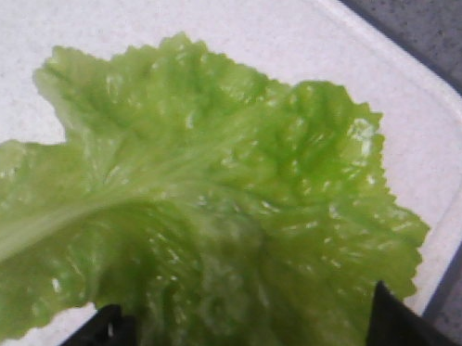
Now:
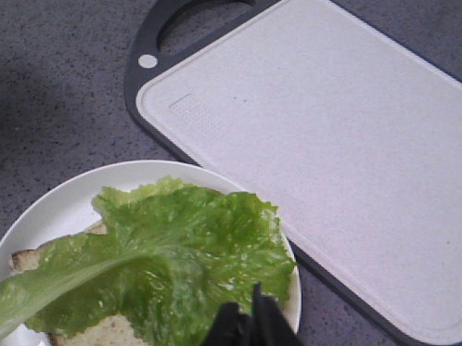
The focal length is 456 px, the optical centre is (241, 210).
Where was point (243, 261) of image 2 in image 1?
moved
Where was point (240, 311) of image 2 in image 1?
on the gripper
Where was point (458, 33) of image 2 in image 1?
out of view
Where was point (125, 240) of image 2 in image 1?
moved
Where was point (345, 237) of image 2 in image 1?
out of view
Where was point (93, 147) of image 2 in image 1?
out of view
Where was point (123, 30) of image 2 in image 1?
out of view
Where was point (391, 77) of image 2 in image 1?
out of view
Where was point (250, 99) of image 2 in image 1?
out of view
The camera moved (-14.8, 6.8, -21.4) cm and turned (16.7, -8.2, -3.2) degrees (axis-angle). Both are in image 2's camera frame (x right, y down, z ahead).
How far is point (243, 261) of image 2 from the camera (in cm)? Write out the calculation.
Match in image 1: it moved, so can't triangulate
Estimated depth ~ 26.2 cm
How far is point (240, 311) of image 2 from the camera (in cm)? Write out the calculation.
Match in image 1: it moves with the camera, so can't triangulate
Estimated depth ~ 10.5 cm
